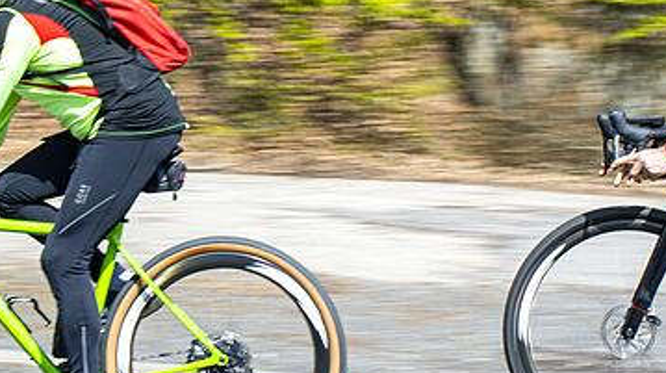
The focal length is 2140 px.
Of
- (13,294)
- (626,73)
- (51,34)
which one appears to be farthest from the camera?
(626,73)

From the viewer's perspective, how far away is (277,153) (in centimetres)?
1465

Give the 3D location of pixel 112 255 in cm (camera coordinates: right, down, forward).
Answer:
(-69, 21, 671)

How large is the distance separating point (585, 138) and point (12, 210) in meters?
8.43

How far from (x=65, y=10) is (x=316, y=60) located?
8630mm

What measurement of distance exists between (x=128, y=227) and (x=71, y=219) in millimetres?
4826

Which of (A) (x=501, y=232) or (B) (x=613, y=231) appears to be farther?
(A) (x=501, y=232)

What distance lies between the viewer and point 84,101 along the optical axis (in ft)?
21.6

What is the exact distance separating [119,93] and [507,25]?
8.71 m

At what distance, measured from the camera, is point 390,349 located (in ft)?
29.5

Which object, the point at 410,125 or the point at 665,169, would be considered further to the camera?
the point at 410,125

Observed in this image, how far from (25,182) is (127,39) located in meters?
0.55

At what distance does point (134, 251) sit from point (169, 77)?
5024 mm

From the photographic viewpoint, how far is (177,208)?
12063 millimetres

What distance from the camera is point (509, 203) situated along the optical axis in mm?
12529

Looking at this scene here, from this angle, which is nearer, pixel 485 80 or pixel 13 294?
pixel 13 294

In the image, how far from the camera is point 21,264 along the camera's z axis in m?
10.5

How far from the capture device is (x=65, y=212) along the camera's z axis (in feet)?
21.4

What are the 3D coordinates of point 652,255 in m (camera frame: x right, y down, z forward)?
(1.05, 0.23, 6.99)

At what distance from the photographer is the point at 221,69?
15352mm

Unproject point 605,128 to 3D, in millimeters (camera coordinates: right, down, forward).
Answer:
(879, -186, 6884)

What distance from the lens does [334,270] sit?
10.6 meters

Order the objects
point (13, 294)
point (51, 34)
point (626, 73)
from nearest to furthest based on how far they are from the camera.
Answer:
point (51, 34) → point (13, 294) → point (626, 73)
